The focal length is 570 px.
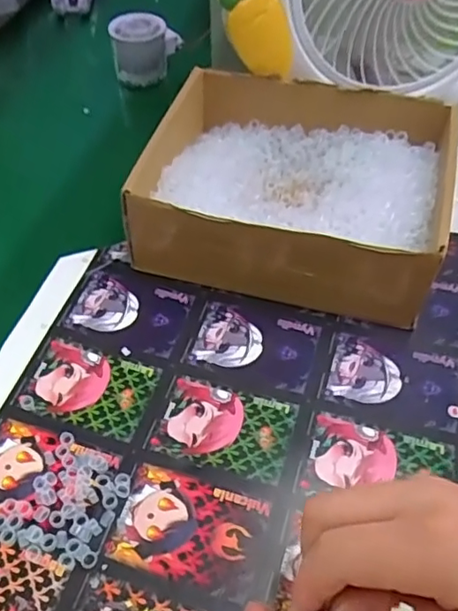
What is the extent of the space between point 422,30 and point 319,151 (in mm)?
119

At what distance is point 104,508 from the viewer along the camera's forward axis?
1.022 ft

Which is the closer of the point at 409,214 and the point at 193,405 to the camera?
the point at 193,405

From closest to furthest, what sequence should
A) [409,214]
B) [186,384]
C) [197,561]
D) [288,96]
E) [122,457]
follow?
1. [197,561]
2. [122,457]
3. [186,384]
4. [409,214]
5. [288,96]

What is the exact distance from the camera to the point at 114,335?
1.286 feet

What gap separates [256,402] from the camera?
36.1 cm

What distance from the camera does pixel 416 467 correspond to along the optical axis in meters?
0.330

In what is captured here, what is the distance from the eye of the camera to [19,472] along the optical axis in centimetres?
32.5

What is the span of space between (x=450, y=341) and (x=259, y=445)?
0.501 ft

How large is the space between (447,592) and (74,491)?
20.1 centimetres

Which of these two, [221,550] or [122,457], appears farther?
[122,457]

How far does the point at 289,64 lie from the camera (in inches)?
18.97

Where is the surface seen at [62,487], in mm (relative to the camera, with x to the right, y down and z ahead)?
(-96, 105, 316)

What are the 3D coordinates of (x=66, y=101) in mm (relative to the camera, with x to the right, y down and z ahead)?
(-193, -239, 686)

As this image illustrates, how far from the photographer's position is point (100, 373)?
373mm

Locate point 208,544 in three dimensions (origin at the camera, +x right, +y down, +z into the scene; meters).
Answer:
(-0.011, 0.130, 0.301)

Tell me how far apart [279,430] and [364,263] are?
11.6cm

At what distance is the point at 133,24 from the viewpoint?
1.942 feet

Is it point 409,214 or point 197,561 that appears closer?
point 197,561

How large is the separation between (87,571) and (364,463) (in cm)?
16.6

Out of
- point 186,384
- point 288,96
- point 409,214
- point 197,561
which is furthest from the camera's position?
point 288,96

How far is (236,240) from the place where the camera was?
37.7 cm

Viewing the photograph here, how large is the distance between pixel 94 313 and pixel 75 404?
7.4 cm
